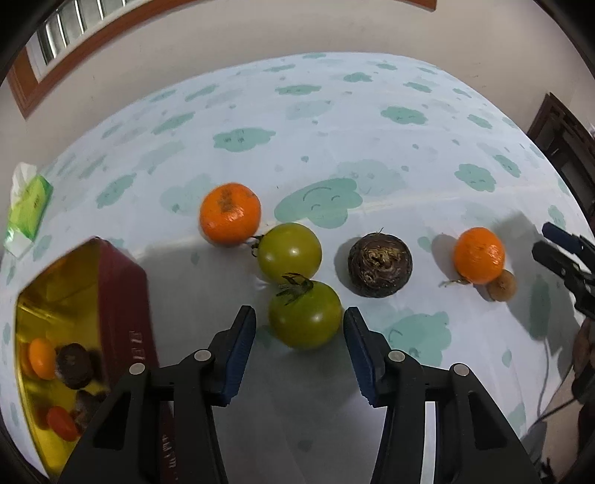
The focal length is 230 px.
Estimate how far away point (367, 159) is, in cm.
19.0
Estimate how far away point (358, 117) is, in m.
0.227
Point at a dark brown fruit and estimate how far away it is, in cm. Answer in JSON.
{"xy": [380, 264], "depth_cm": 11.8}
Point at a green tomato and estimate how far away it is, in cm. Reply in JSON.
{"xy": [305, 320], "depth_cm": 10.0}
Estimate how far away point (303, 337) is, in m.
0.101
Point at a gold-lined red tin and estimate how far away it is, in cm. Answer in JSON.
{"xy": [119, 283], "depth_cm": 10.7}
